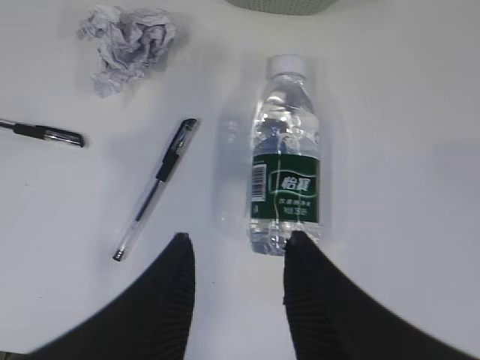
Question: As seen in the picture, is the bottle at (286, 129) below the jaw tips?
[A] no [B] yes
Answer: A

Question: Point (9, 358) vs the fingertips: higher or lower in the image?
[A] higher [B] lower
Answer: B

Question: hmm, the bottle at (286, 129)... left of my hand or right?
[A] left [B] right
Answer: B

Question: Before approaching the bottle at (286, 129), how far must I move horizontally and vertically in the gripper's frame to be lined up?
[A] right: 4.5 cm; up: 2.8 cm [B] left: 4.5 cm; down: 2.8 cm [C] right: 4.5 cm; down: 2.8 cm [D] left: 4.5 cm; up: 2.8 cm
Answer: C

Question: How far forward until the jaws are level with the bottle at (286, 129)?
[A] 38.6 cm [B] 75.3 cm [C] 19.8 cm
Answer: C

